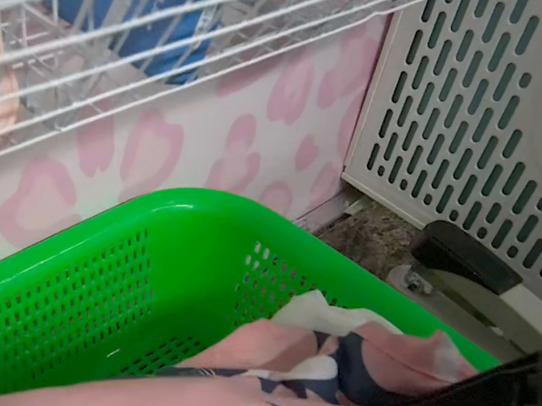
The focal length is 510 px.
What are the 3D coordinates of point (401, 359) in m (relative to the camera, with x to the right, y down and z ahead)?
(0.051, 0.064, 0.252)

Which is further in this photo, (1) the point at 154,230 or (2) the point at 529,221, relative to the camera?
(2) the point at 529,221

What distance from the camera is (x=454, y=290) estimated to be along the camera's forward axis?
0.446 m

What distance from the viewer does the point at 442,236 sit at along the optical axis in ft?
1.454

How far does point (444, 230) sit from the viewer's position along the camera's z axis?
448mm

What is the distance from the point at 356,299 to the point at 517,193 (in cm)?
20.3

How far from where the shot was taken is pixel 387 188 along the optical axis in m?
0.552

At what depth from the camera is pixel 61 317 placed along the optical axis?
12.42 inches

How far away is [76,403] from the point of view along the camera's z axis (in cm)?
14.8

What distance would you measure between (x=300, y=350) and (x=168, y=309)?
16.0 centimetres

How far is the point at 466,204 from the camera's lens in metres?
0.509

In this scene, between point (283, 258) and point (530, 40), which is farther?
point (530, 40)

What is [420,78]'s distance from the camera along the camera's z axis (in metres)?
0.506

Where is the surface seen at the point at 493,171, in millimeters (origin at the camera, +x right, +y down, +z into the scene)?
(157, -20, 490)

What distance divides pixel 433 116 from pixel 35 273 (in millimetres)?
357

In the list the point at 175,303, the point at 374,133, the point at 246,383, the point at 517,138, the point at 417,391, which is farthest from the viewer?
the point at 374,133

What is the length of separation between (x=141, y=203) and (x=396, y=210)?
0.283 metres

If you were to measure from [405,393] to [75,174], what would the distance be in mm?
197

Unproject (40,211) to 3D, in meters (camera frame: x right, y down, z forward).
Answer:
(-0.133, 0.003, 0.284)

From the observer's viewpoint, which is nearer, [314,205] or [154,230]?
[154,230]

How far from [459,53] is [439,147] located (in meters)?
0.071

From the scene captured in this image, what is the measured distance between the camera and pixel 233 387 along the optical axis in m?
0.187

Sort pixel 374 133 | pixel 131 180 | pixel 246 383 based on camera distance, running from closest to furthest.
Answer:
pixel 246 383, pixel 131 180, pixel 374 133
